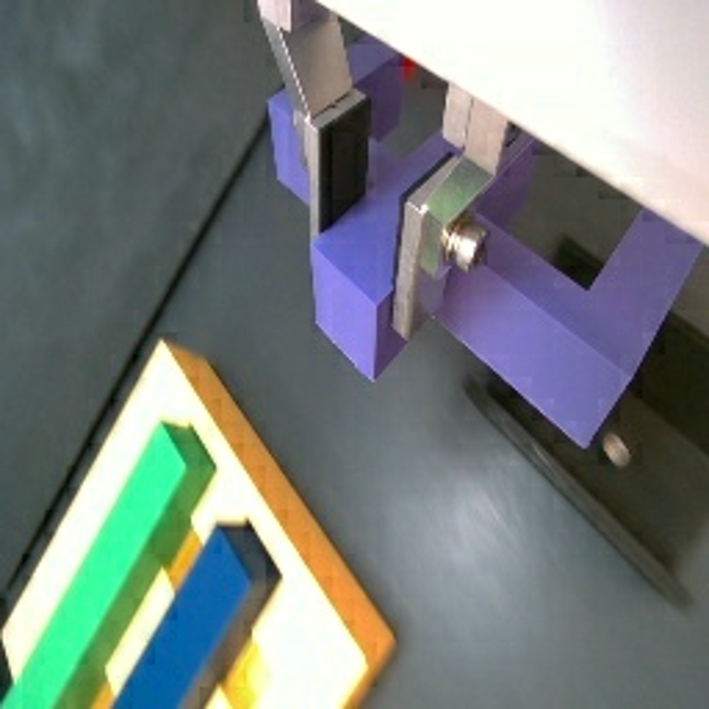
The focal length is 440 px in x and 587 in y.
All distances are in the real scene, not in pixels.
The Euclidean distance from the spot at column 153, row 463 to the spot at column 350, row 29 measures 12.6 in.
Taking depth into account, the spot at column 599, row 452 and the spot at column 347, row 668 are 6.6 in apart.
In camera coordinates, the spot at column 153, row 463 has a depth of 11.1 in.
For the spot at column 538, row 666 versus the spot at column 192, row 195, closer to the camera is the spot at column 538, row 666.
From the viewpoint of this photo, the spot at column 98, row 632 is 11.0 in away.
